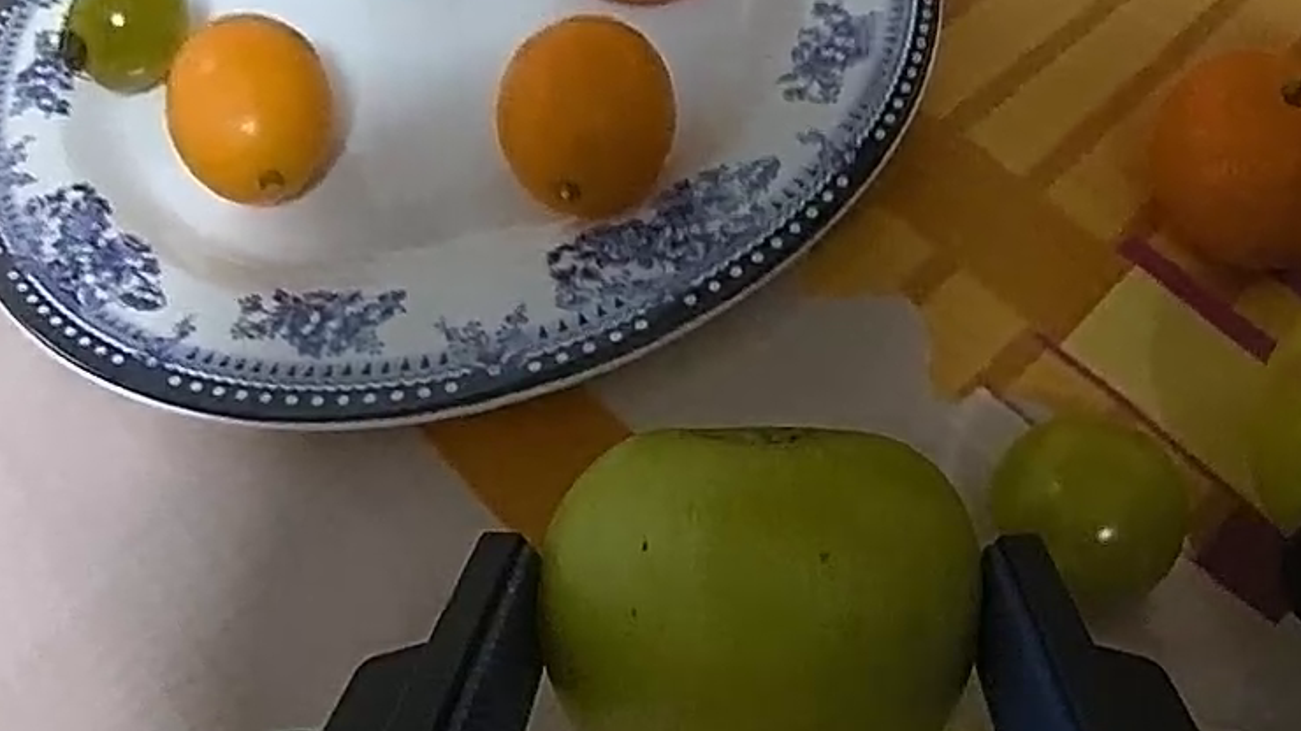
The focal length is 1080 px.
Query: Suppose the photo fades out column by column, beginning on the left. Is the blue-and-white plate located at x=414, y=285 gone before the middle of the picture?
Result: Yes.
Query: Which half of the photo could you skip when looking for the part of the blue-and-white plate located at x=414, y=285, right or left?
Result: Right.
